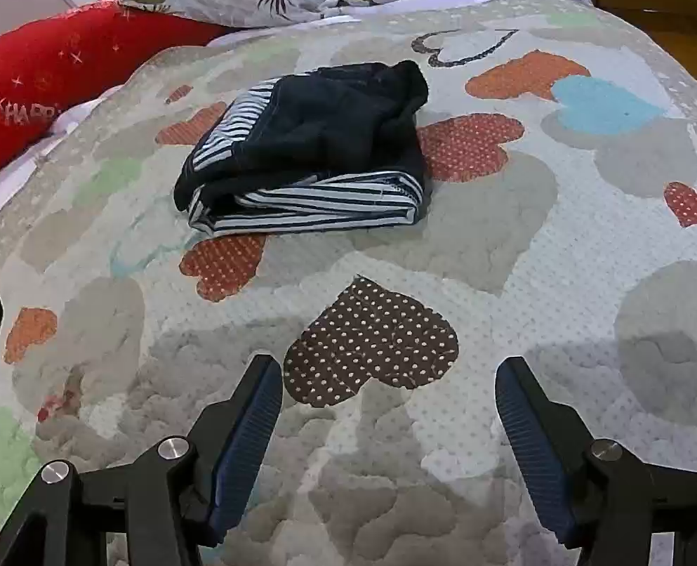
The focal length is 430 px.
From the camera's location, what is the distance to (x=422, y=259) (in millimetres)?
225

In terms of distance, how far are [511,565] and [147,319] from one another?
9.05 inches

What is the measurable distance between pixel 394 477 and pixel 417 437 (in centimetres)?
1.9

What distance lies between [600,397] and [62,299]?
35.2 cm

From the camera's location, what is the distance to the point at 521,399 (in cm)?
9.7

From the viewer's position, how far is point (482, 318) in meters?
0.19

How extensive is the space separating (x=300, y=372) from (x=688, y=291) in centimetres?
19.6

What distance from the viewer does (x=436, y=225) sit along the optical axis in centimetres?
24.0

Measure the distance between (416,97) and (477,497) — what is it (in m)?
0.23

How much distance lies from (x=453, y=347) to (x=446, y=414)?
1.30 inches

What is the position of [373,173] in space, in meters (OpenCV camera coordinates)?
(0.014, -0.063, 0.243)

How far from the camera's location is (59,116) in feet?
2.17

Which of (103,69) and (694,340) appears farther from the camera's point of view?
(103,69)

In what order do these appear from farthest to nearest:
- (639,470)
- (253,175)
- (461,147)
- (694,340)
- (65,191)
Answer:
1. (65,191)
2. (461,147)
3. (253,175)
4. (694,340)
5. (639,470)

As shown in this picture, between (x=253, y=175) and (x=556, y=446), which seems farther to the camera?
(x=253, y=175)

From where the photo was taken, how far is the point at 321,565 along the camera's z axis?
0.14 meters

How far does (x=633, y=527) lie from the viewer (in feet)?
0.17

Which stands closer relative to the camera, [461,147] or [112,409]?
[112,409]

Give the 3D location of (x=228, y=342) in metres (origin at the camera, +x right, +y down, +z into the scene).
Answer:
(-0.063, 0.031, 0.219)

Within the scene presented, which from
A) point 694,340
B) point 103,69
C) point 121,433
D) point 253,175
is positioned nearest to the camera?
point 694,340

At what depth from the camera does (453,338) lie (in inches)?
7.43

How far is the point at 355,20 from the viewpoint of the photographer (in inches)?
23.31

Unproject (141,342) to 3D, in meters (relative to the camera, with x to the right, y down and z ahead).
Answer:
(-0.123, 0.036, 0.233)
